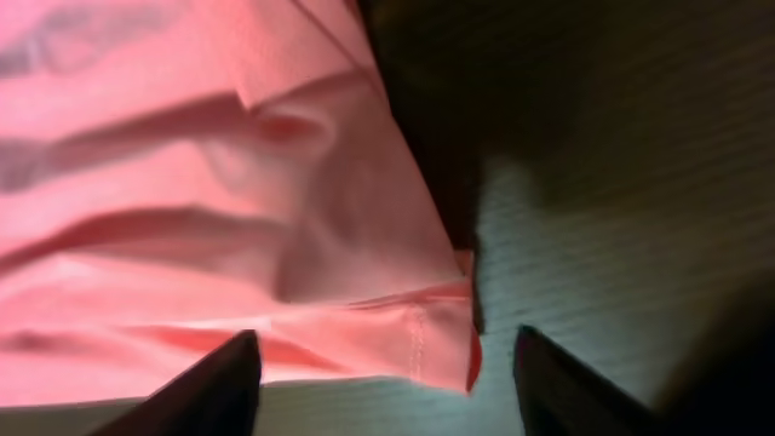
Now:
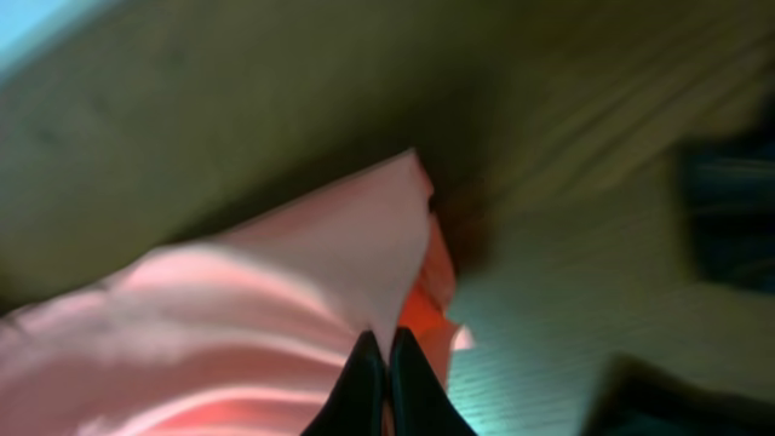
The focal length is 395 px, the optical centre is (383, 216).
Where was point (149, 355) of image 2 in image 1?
out of view
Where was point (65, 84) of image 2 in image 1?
out of view
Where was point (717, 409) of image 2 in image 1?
out of view
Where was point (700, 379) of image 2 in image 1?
out of view
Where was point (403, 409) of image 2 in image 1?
on the gripper
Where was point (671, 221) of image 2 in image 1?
out of view
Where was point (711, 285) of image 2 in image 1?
out of view
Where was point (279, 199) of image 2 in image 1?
out of view
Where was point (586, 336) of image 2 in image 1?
[695, 243]
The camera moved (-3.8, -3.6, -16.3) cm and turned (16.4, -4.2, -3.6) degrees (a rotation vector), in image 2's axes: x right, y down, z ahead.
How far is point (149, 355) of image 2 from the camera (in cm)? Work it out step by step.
In image 1: out of view, so can't triangulate
Depth ~ 35.9 cm
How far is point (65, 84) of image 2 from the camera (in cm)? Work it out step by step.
In image 1: out of view, so can't triangulate
Depth ~ 41.0 cm
